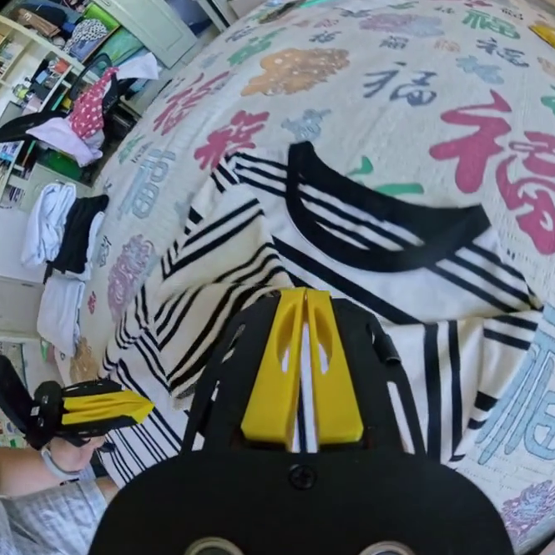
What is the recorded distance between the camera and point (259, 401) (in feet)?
0.22

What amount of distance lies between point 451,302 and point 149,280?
368mm

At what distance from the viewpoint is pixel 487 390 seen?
11.7cm

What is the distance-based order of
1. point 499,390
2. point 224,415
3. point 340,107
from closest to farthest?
point 224,415 → point 499,390 → point 340,107

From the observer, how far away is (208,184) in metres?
0.31

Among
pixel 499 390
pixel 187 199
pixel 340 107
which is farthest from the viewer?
pixel 187 199

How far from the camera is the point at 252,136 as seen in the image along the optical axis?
11.68 inches

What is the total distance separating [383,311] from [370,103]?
0.25m

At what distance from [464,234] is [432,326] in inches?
3.15

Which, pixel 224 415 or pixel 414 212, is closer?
pixel 224 415

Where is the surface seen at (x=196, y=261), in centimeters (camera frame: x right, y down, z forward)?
(-10.0, -2.0, 28.2)

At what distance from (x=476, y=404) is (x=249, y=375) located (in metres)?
0.18

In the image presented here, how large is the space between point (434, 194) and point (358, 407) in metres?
0.20

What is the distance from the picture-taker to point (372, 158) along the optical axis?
212 millimetres

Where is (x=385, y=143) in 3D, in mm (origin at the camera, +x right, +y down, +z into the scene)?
(109, -144, 209)

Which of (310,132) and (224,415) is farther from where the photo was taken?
(310,132)

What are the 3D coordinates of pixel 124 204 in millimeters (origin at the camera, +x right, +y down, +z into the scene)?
(-312, -152, 417)

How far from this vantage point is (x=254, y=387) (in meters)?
0.07

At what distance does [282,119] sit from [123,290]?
0.36 meters

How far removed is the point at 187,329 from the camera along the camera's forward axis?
258mm

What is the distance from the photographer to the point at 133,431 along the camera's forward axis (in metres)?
0.29

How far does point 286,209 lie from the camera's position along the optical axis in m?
0.24
